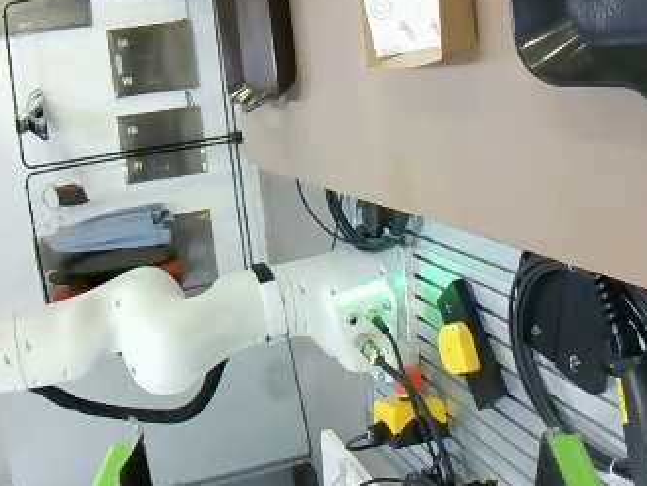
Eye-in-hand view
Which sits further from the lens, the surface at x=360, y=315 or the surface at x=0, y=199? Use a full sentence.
Seen from the camera, of the surface at x=0, y=199 and the surface at x=360, y=315 the further one is the surface at x=0, y=199.

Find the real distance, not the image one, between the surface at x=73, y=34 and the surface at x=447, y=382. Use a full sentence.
Taking depth into account, the surface at x=73, y=34 and the surface at x=447, y=382 are 12.7 feet apart.

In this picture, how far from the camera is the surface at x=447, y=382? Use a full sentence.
The distance from the camera to the surface at x=447, y=382 is 2.9 feet.

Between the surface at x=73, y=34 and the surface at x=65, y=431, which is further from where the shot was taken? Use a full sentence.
Of the surface at x=65, y=431 and the surface at x=73, y=34, the camera is farther from the surface at x=65, y=431.

